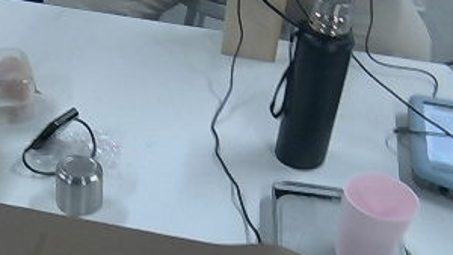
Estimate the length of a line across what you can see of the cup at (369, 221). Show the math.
Real size ≈ 6.6 cm
Opposite edges: (340, 207), (401, 237)
Apparent size = √((401 - 340)² + (237 - 207)²) = 68 px
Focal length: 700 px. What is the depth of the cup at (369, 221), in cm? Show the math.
Distance from the camera = focal length · real size / apparent size = 700 · 6.6 / 68 = 67.9 cm
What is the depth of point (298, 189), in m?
0.87
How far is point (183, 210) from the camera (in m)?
0.86
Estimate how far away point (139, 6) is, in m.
1.37
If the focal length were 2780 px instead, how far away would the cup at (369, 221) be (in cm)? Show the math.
Distance from the camera = focal length · real size / apparent size = 2780 · 6.6 / 68 = 269.8 cm
